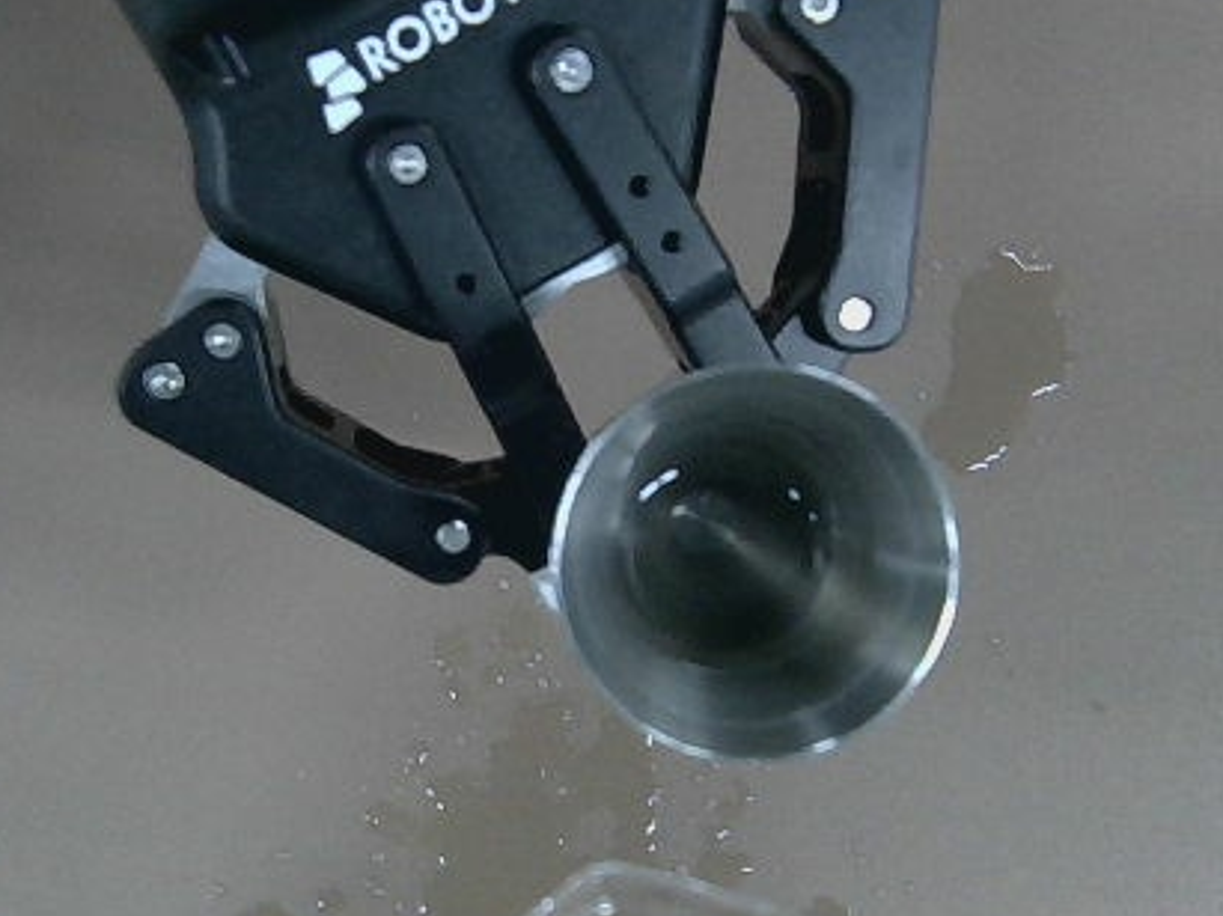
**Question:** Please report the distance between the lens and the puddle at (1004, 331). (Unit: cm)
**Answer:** Roughly 37.5 centimetres from the viewpoint.

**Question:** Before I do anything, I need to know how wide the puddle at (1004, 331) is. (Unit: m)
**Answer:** Close to 0.031 metres.

